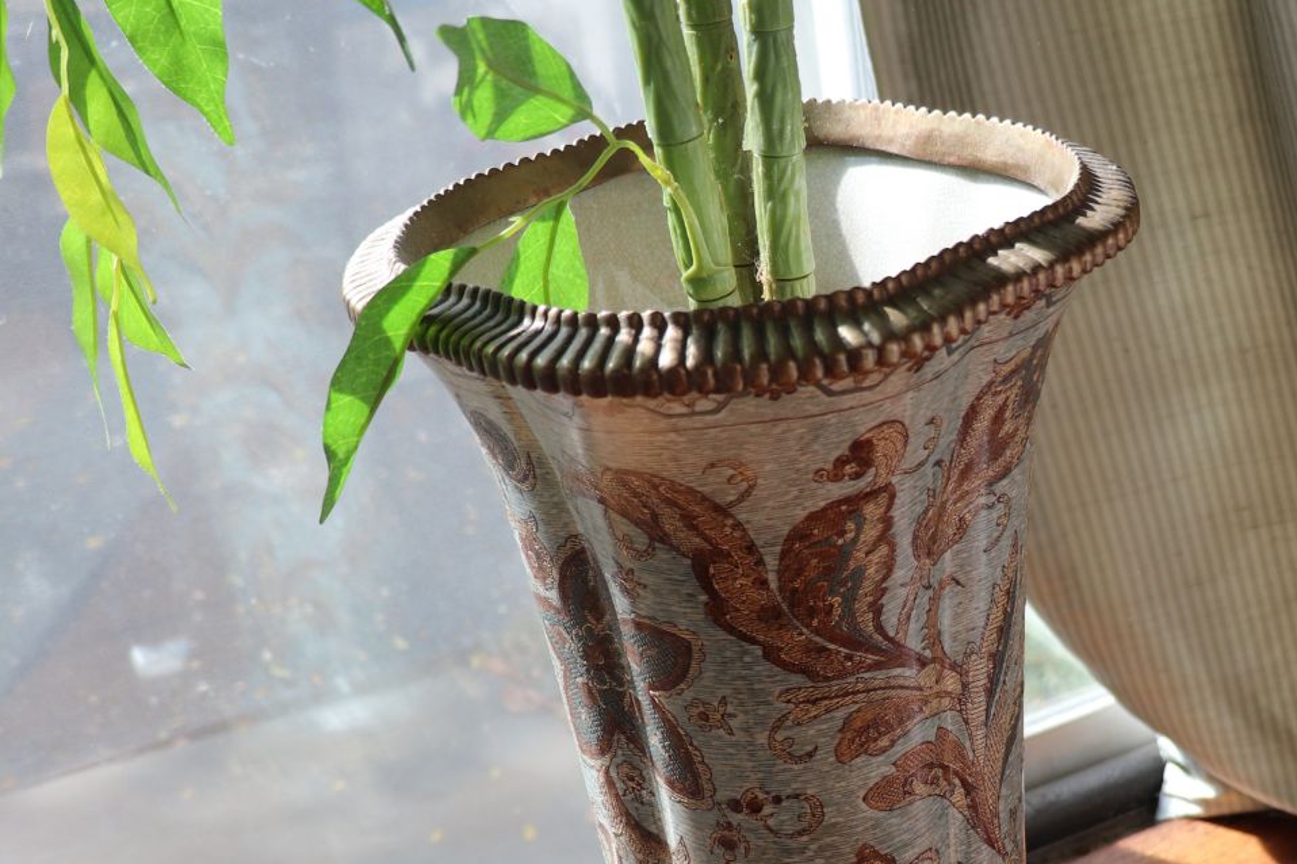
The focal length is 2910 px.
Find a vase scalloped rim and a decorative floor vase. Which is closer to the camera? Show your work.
Vase scalloped rim: at (772, 344), depth ≈ 89.6 cm
Decorative floor vase: at (827, 830), depth ≈ 100.7 cm
Comparison: 89.6 < 100.7
Closer: vase scalloped rim
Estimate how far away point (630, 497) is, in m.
0.95
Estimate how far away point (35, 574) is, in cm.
139.3
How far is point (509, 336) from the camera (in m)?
0.92
